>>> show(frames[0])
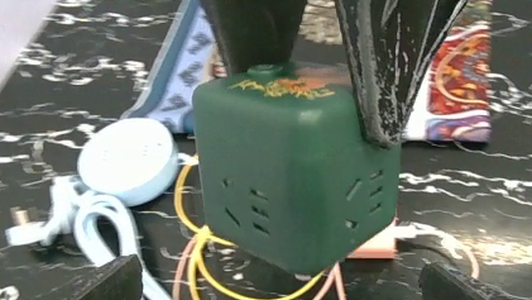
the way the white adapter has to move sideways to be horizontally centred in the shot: right.
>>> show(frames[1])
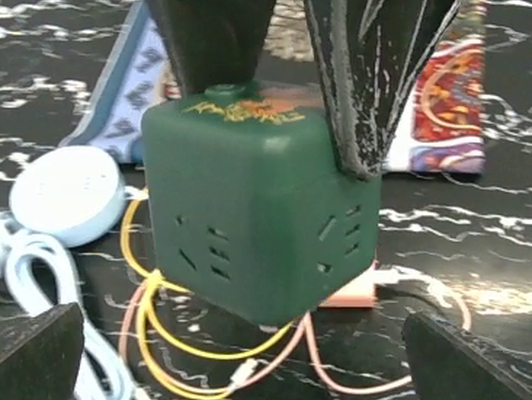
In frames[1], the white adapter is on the left.
